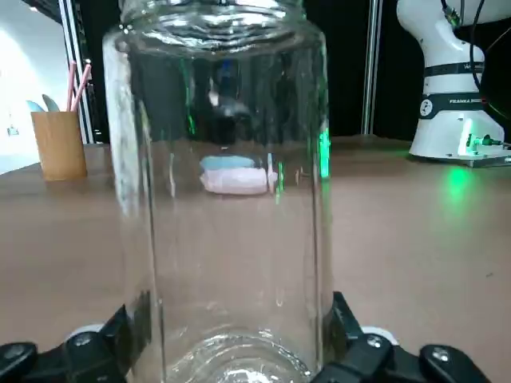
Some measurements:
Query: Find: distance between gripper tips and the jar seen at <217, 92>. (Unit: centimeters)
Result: ~10.4 cm.
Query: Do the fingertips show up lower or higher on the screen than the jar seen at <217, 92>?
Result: Lower.
